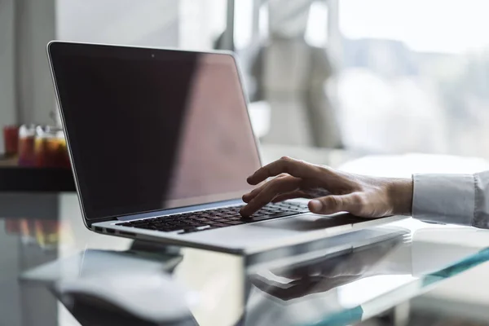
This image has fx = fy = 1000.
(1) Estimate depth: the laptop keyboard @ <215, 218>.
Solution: About 1082 millimeters from the camera.
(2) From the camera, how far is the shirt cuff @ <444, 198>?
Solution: Looks like 1120 millimeters.
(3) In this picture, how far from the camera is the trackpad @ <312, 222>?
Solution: Approximately 1059 millimeters.
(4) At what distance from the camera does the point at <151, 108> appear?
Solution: About 1192 millimeters from the camera.
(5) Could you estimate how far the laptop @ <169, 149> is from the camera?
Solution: 1196 millimeters, roughly.
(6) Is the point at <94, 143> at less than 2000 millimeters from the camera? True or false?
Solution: true
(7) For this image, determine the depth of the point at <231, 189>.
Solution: Estimated at 1246 millimeters.
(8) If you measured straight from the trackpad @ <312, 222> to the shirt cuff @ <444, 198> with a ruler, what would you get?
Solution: Just about 166 millimeters.
